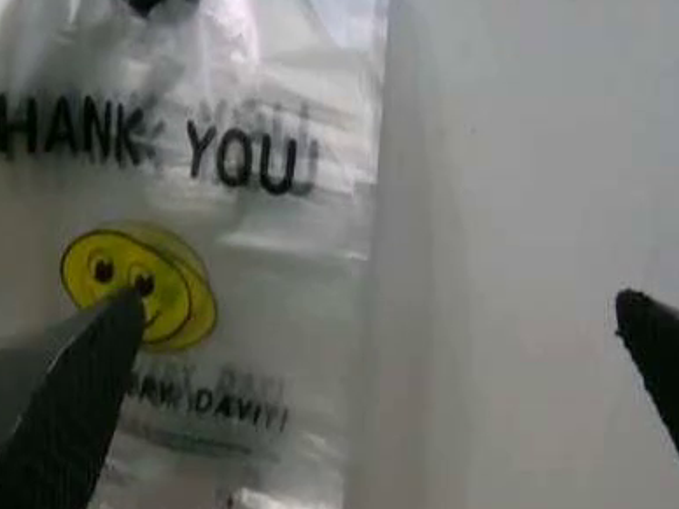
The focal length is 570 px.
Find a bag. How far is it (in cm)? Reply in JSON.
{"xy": [81, 144], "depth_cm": 40.2}
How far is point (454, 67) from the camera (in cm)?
41.1
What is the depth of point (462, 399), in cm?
44.9
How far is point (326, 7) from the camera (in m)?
0.383
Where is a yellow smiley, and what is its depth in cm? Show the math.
Location: (123, 256)
Opposite edges: (79, 240), (213, 326)
Span in the image = √((213 − 79)² + (326 − 240)²) = 159 px
Real span ≈ 11.1 cm
Distance = focal length × real span / span in the image = 570 × 11.1 / 159 = 39.8 cm
